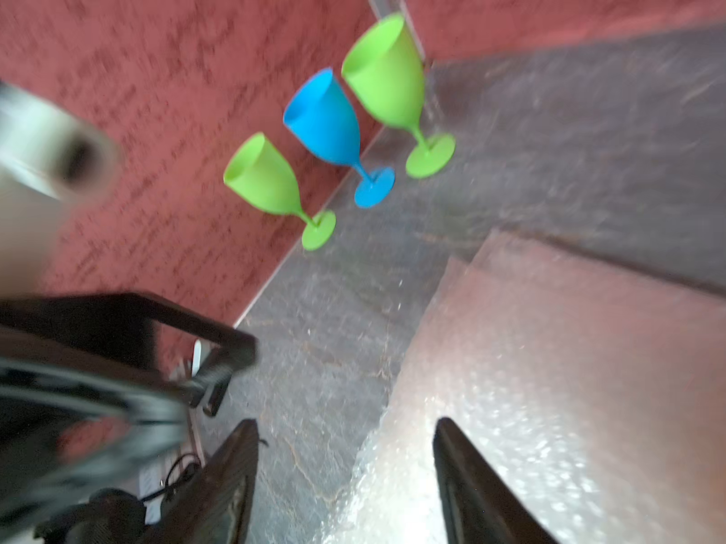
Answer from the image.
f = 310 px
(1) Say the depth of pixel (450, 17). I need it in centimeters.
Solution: about 52.1 cm
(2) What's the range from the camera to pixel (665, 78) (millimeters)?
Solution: about 315 mm
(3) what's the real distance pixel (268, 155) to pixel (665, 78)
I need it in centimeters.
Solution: about 42.7 cm
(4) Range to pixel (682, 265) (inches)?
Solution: about 9.5 in
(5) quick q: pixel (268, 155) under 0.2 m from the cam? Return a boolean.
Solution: false
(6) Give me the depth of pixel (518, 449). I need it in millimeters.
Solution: about 215 mm
